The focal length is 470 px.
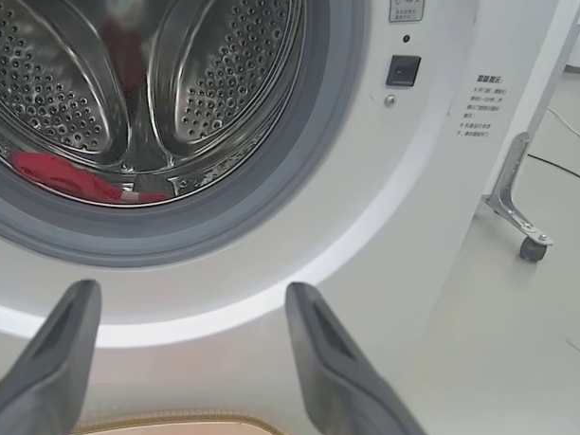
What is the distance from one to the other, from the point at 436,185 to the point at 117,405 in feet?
1.098

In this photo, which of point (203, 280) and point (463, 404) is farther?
point (463, 404)

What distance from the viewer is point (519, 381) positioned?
0.738m

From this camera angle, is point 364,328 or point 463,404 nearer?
point 364,328

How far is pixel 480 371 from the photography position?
2.421 feet

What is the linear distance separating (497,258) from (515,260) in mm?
37

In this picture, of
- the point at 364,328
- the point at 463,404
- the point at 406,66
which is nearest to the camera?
the point at 406,66

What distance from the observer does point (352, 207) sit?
1.244 feet

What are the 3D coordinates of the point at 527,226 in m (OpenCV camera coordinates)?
(0.490, 0.019, 1.070)

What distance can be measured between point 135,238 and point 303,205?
0.133 m

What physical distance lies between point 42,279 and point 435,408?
543mm

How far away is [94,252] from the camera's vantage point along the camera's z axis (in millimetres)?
336

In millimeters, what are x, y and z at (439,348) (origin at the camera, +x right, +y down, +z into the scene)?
(225, 201, 762)

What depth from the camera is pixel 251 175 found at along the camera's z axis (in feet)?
1.187

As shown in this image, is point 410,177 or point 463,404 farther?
point 463,404

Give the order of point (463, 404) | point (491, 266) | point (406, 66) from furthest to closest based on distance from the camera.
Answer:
point (491, 266) > point (463, 404) > point (406, 66)

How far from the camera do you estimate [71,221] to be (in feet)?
1.090

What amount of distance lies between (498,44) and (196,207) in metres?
0.234

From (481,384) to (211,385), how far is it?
17.80 inches

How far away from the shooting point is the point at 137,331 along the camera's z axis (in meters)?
0.381

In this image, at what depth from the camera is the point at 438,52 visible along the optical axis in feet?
1.066

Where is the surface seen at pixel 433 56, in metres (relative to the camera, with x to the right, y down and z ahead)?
(0.093, -0.106, 0.326)

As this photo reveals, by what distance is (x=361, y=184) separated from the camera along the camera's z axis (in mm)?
370
